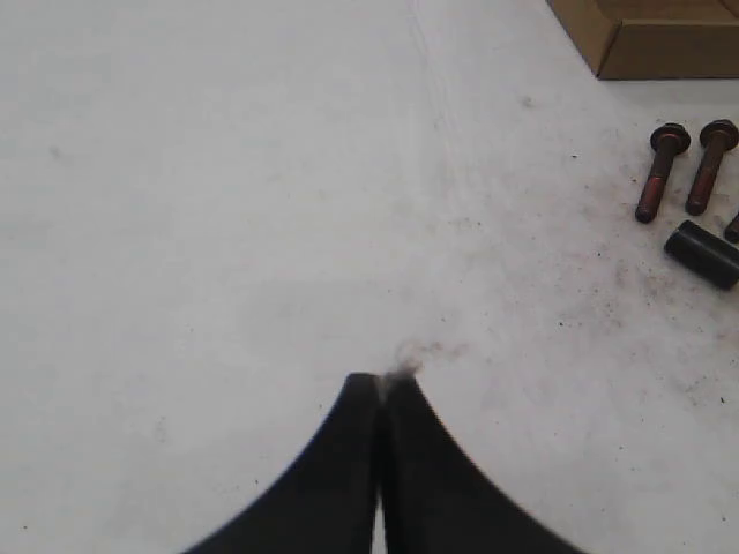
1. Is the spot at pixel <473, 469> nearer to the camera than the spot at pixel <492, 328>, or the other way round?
It looks like the spot at pixel <473, 469> is nearer.
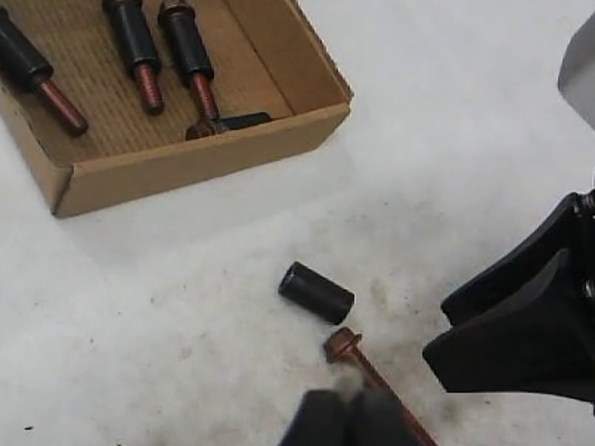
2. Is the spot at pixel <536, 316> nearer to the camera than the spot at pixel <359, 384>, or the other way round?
It looks like the spot at pixel <536, 316> is nearer.
